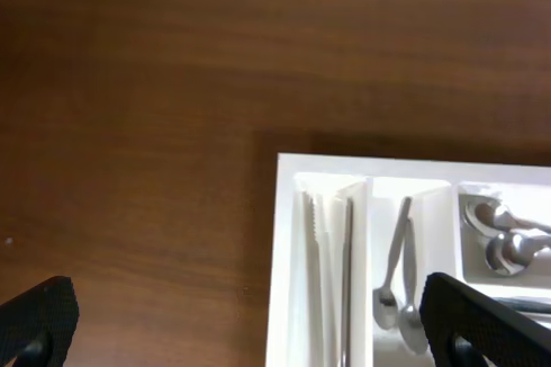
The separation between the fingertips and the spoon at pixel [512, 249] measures 38.3cm.
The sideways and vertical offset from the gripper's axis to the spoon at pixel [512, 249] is 26.4cm right and 16.6cm down.
